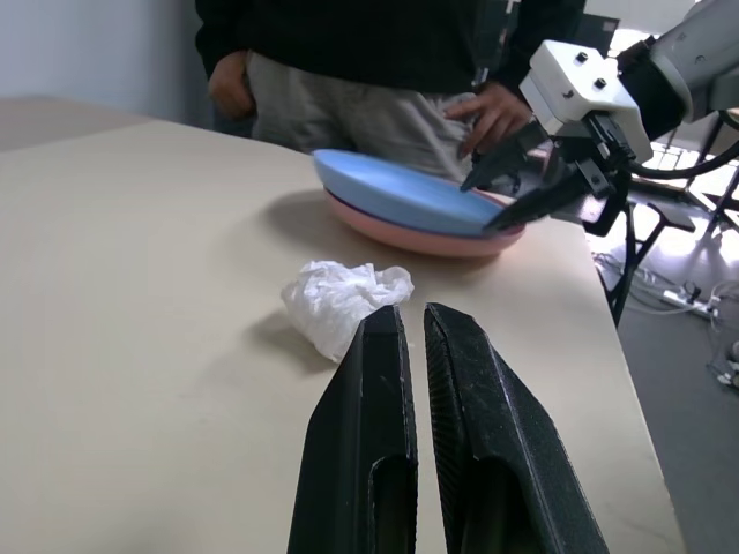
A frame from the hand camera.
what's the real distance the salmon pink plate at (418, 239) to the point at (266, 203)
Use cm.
17.5

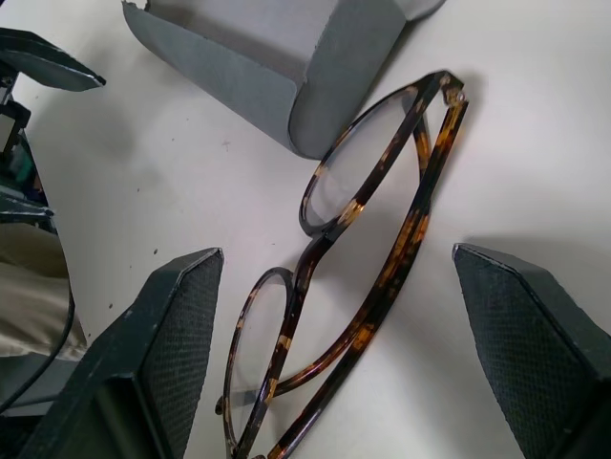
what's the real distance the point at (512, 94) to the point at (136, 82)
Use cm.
22.0

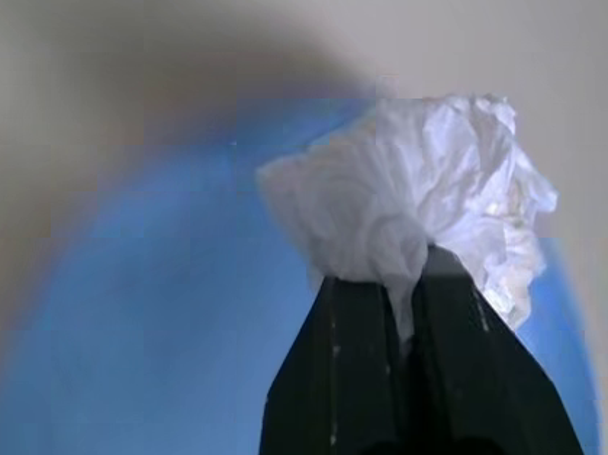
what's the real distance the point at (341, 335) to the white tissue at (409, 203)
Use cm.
3.0

